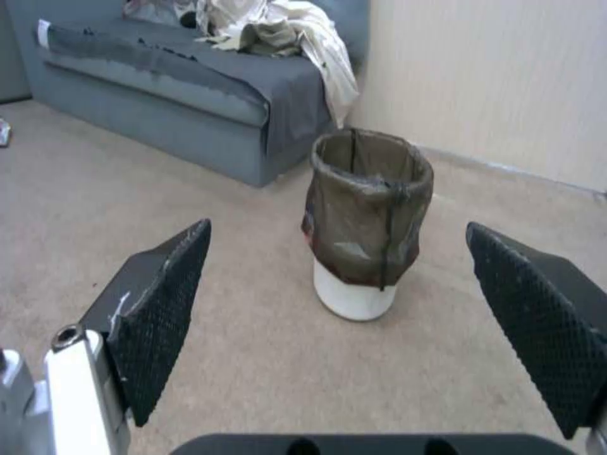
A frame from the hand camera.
- Do you know how wide the trash can is? Answer in cm. Roughly is fine.
- Something like 23 cm.
